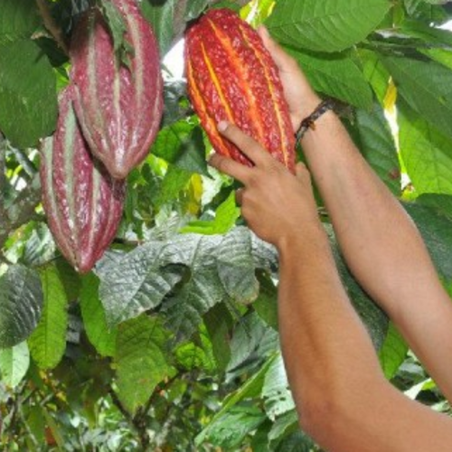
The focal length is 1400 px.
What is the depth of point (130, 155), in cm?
143.7
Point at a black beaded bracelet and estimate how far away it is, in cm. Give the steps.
Location: (314, 118)
Endpoints: (296, 138), (331, 98)
Apparent size = sqrt((331 - 296)^2 + (138 - 98)^2) = 53 px
True size: about 6.9 cm
Distance = focal length * true size / apparent size = 1400 * 6.9 / 53 = 182.3 cm
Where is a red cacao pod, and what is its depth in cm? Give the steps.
Location: (78, 193)
Endpoints: (61, 93), (90, 268)
Apparent size = sqrt((90 - 61)^2 + (268 - 93)^2) = 177 px
True size: about 19.1 cm
Distance = focal length * true size / apparent size = 1400 * 19.1 / 177 = 151.1 cm
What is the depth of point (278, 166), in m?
1.623
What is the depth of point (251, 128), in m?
1.574
